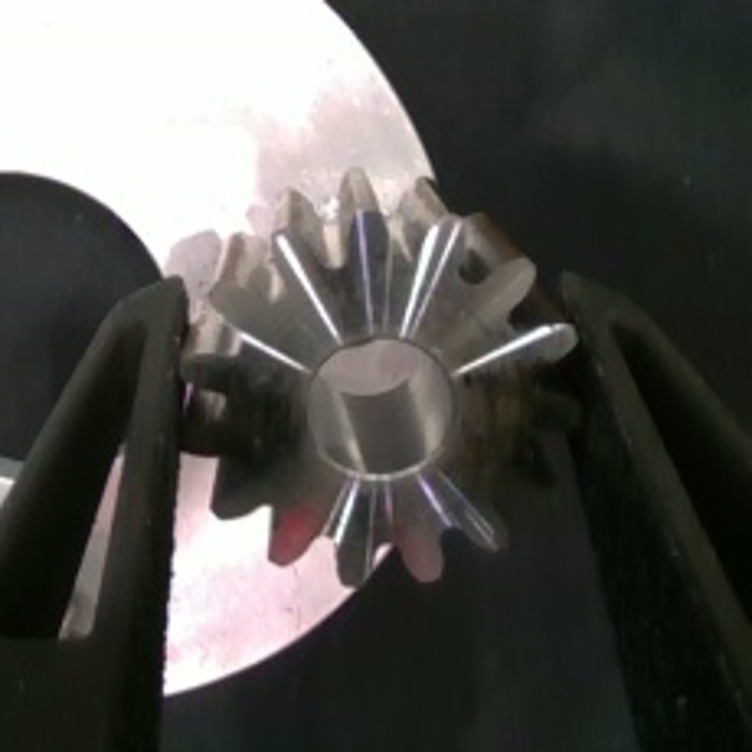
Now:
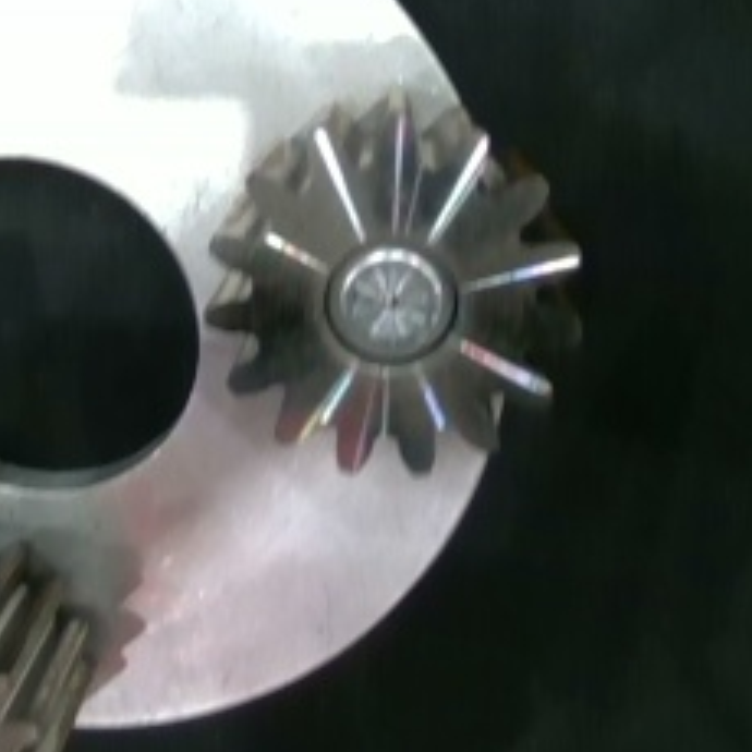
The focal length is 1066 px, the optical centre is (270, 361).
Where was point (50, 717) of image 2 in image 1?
hidden
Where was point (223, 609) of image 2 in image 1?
[202, 588]
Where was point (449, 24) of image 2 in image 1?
[399, 50]
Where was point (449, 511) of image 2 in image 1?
hidden
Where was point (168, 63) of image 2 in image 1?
[145, 85]
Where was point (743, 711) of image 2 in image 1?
hidden
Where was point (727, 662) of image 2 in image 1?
hidden
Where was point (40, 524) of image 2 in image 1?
hidden
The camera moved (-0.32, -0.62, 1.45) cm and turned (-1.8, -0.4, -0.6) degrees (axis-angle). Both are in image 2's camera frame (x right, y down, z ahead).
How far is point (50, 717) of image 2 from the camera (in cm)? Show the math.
In image 1: hidden, so can't triangulate
Estimated depth ~ 15.2 cm
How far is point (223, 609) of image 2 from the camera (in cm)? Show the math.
In image 1: (202, 588)
Lens distortion: small
Corrected for the turn = (202, 588) rotated by (1.8, 0.4, 0.6) degrees = (208, 552)
Disparity in y = 552 - 609 = -57 px
Pixels from centre = 552 - 361 = 191 px
Depth = (focal length * move down - pixels from centre * move ahead) / disparity = (1066 * (-0.62) - 191 * 1.45) / (-57) = (-660.92 - 276.95) / (-57) = -937.87 / (-57) = 16.5 cm
